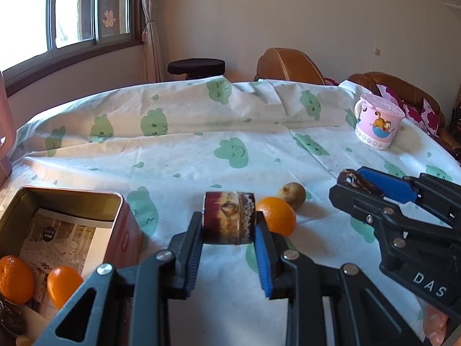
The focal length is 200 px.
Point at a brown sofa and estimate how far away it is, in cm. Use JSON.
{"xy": [285, 66], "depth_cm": 113.3}
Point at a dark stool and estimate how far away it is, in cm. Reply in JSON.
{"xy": [196, 67], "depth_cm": 173.2}
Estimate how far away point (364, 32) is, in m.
1.639
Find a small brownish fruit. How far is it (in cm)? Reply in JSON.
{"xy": [292, 195], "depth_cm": 18.2}
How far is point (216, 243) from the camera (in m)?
0.107
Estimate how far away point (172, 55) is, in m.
2.101
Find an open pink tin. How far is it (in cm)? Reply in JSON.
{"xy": [70, 204], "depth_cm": 14.6}
